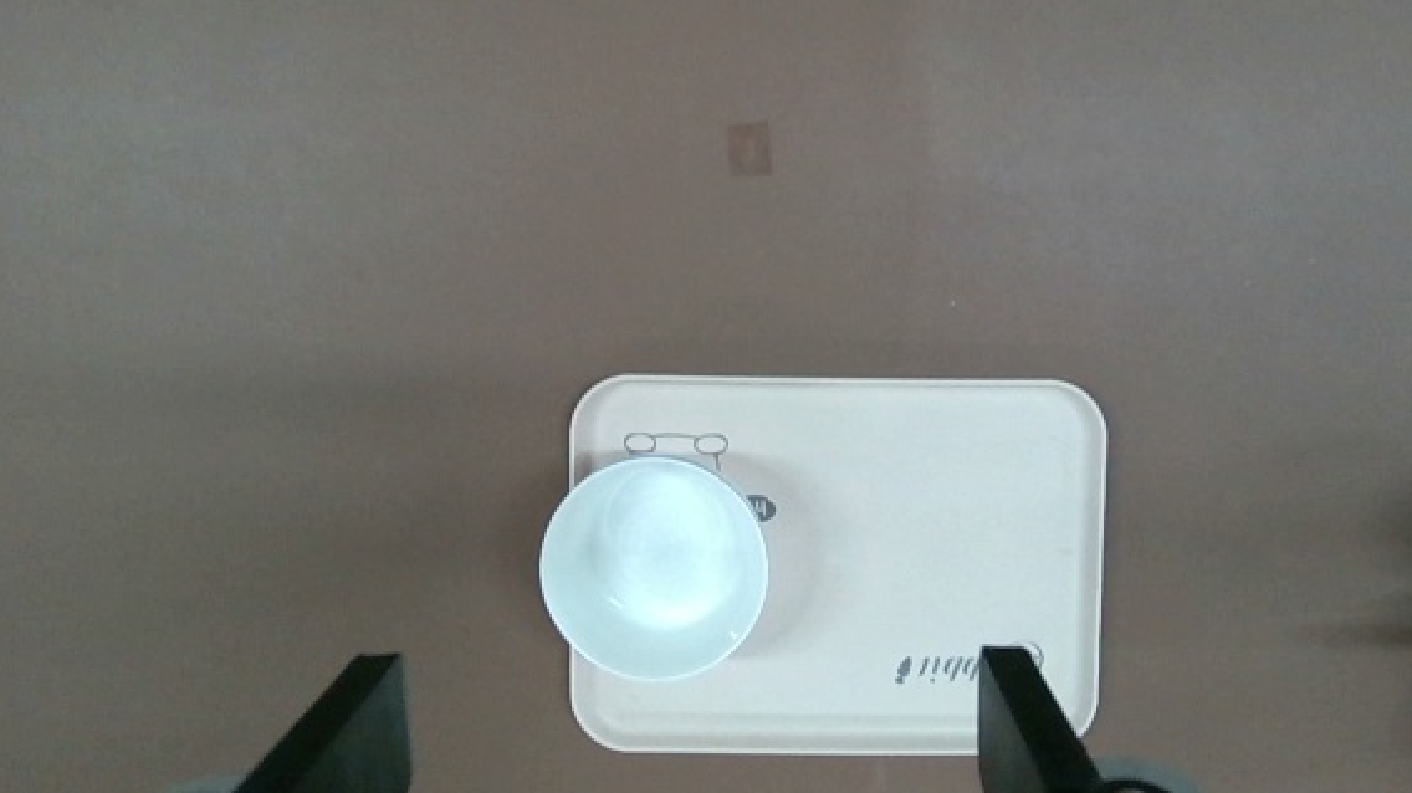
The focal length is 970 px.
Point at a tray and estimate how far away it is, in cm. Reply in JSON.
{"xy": [930, 510], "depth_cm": 55.6}
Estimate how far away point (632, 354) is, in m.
0.553
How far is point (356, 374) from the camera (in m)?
0.553
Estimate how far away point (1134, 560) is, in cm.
56.0
